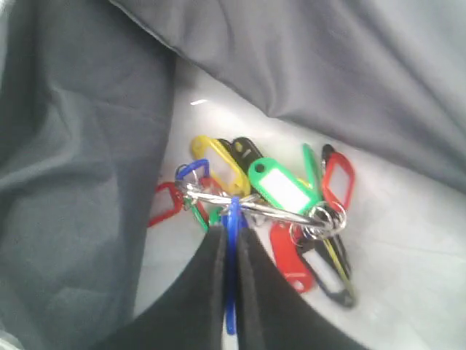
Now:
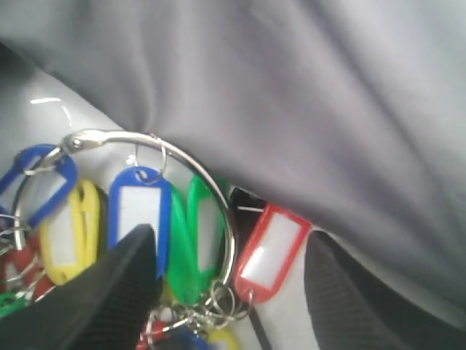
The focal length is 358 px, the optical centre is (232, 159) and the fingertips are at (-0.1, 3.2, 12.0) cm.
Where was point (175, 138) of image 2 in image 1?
[290, 113]
